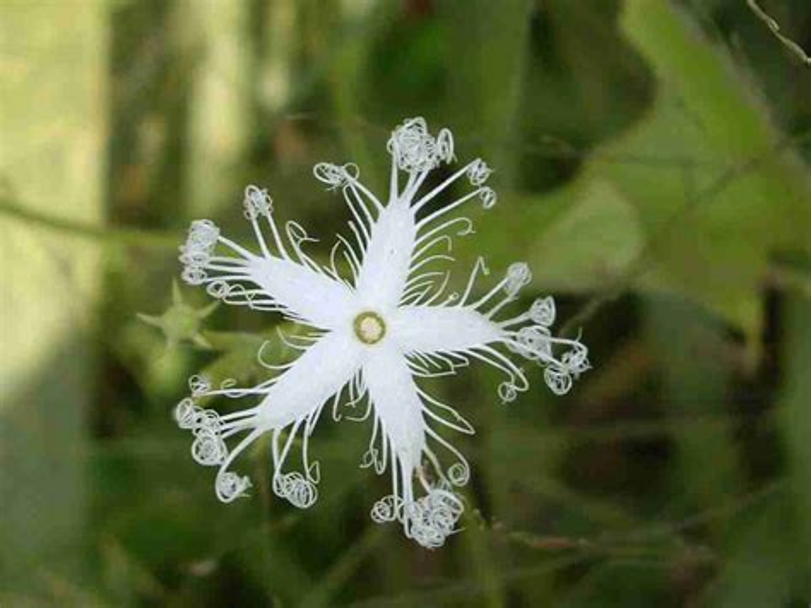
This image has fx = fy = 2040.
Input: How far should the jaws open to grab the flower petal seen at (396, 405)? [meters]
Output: The flower petal seen at (396, 405): about 0.005 meters.
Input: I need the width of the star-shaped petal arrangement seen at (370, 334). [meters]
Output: About 0.042 meters.
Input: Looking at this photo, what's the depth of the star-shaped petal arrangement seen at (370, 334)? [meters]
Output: Maybe 0.212 meters.
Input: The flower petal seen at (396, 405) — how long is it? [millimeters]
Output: Around 13 millimeters long.
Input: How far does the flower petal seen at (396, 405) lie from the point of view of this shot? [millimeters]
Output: Its depth is about 211 millimeters.
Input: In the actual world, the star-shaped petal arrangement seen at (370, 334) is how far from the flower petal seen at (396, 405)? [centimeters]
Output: My estimate is 0.8 centimeters.
